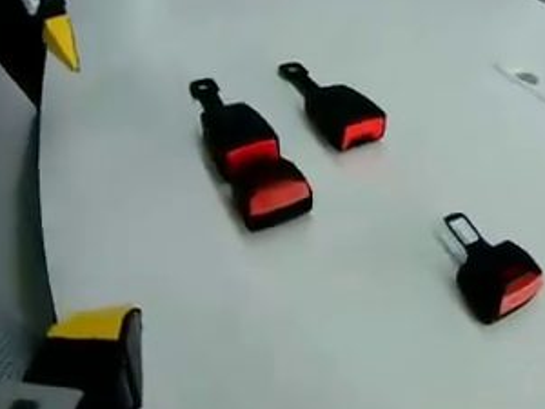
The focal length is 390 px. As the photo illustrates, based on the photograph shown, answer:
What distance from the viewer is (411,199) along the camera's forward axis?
29.3 cm

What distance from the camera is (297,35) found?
0.490 metres

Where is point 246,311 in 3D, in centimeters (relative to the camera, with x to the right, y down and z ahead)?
(-1.8, 6.7, 23.3)

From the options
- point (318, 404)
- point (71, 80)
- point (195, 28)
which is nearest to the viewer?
point (318, 404)

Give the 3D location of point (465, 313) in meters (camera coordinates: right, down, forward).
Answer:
(0.123, 0.076, 0.224)

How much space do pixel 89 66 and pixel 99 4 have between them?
0.256m

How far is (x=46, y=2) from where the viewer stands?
24.5 cm

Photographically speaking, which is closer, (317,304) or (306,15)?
(317,304)

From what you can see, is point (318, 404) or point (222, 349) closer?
point (318, 404)

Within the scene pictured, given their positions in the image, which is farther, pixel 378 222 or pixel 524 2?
pixel 524 2

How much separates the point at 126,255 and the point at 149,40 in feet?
1.124

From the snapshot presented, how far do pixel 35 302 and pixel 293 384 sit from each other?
0.193 metres

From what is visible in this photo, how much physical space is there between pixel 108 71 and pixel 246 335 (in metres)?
0.361

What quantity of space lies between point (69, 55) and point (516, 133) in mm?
442

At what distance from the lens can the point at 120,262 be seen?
255mm

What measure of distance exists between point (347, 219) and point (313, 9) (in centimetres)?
42.5

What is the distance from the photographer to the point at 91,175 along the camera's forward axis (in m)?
0.309

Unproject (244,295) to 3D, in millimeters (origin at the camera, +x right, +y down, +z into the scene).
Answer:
(-19, 58, 241)

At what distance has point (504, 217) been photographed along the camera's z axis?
0.276 meters

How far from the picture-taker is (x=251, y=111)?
31.9 centimetres

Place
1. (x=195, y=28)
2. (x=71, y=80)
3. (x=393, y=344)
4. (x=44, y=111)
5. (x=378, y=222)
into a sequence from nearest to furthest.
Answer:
(x=393, y=344) → (x=378, y=222) → (x=44, y=111) → (x=71, y=80) → (x=195, y=28)

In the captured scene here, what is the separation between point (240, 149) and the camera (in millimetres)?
288

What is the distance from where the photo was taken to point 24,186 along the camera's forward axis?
1.035 ft
